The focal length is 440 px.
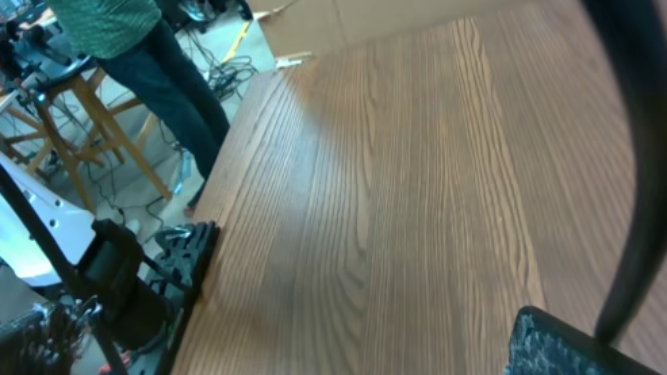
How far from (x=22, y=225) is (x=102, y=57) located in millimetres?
1421

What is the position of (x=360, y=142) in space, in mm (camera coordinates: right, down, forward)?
(36, -62, 611)

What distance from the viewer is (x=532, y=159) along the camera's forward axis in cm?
49.9

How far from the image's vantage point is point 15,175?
0.325 m

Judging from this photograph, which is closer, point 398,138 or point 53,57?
point 398,138

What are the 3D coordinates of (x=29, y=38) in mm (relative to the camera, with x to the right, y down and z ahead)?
(-1085, -530, 1449)

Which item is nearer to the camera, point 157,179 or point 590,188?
point 590,188

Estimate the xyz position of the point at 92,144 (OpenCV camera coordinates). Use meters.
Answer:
(-1.274, -0.229, 2.214)

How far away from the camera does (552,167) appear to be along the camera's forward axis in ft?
1.581

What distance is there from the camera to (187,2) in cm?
337.6

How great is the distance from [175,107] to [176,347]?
56.54 inches

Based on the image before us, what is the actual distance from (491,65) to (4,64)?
1.574 metres

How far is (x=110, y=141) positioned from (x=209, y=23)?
71.01 inches

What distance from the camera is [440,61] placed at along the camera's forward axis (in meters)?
0.685

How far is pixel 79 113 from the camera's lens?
7.865ft

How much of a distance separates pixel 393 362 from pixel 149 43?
5.235 ft

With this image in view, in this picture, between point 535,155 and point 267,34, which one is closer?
point 535,155

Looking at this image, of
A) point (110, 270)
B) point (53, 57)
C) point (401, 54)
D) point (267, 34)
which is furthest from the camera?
point (53, 57)

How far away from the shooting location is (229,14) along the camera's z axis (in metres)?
3.638

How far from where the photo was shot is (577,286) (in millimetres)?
390

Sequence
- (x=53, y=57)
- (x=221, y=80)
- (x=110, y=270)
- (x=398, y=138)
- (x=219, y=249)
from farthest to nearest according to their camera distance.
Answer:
1. (x=221, y=80)
2. (x=53, y=57)
3. (x=398, y=138)
4. (x=219, y=249)
5. (x=110, y=270)

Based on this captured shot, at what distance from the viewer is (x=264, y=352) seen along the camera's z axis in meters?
0.437

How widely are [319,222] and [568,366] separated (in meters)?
0.455
